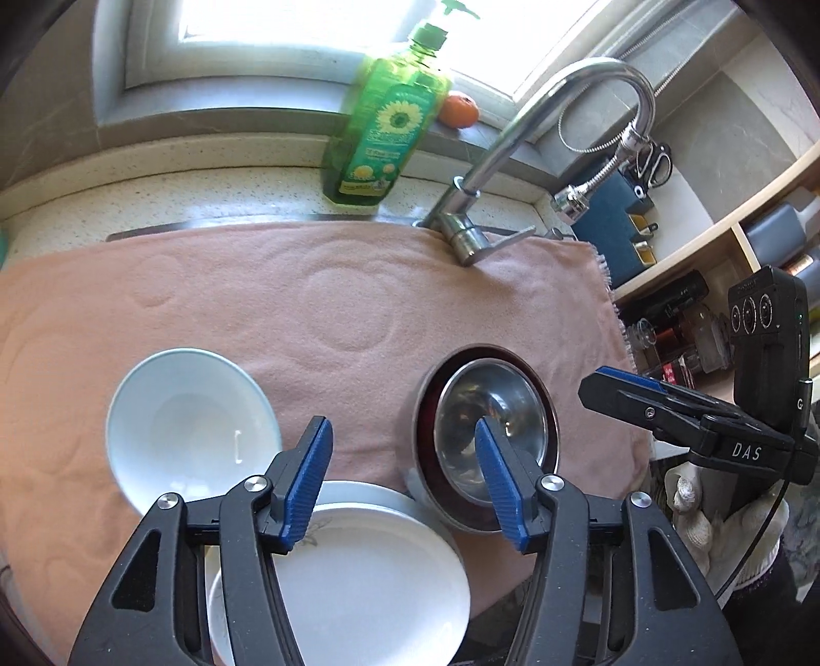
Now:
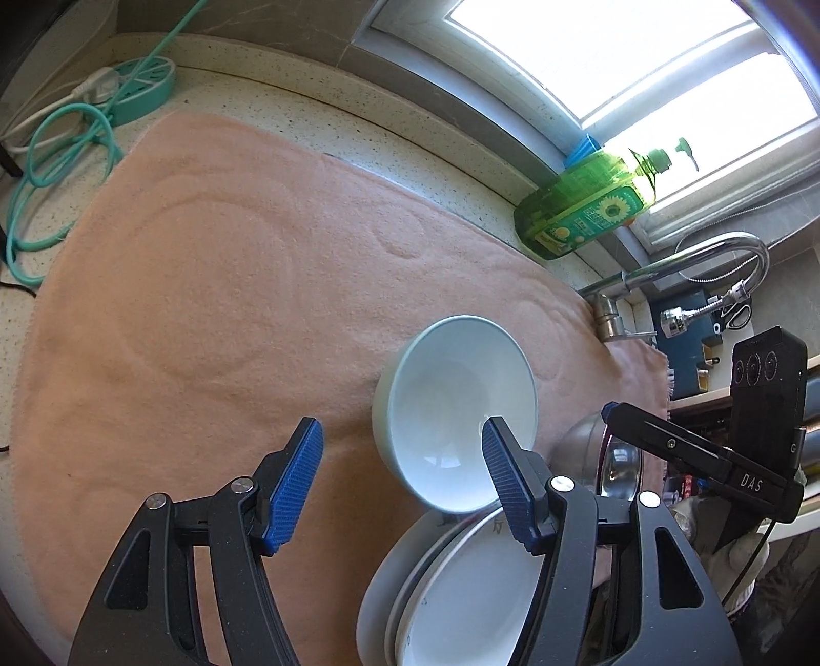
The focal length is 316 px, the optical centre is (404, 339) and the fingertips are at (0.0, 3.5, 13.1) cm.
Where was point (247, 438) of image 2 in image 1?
[96, 502]
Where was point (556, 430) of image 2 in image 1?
[400, 399]
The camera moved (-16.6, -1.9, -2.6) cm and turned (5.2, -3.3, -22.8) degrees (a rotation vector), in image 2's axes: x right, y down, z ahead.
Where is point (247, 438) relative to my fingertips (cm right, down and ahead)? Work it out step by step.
Same point in image 1: (96, 502)
Lens distortion: too large to triangulate
Estimated depth ~ 15.3 cm
Right of the camera ~ -8.7 cm
Down from the camera ~ 5.5 cm
From the fingertips = (right, down, depth) - fingertips = (-8.7, 5.5, 15.3) - (0.0, 3.5, 13.1) = (-8.7, 2.0, 2.2) cm
Would the fingertips close on that exact spot? no
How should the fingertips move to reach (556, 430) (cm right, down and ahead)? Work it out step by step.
Same point in image 1: (400, 399)
Lens distortion: too large to triangulate
Estimated depth ~ 28.8 cm
Right of the camera ~ 15.6 cm
Down from the camera ~ 9.3 cm
From the fingertips = (right, down, depth) - fingertips = (15.6, 9.3, 28.8) - (0.0, 3.5, 13.1) = (15.6, 5.8, 15.7) cm
Would the fingertips close on that exact spot? no
